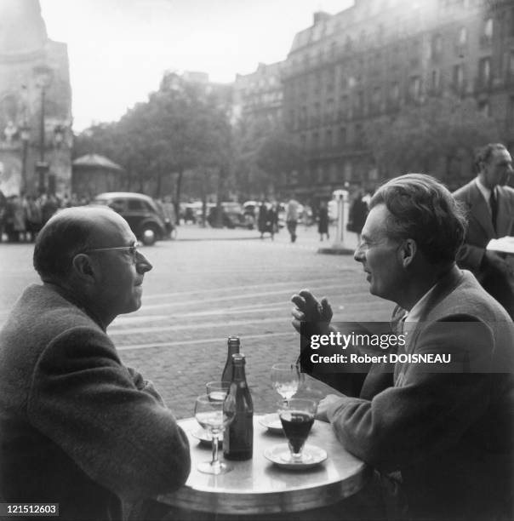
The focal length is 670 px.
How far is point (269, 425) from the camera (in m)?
2.301
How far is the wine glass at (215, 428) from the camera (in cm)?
197.6
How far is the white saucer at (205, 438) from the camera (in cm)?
212.1
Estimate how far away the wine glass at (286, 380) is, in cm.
229.5
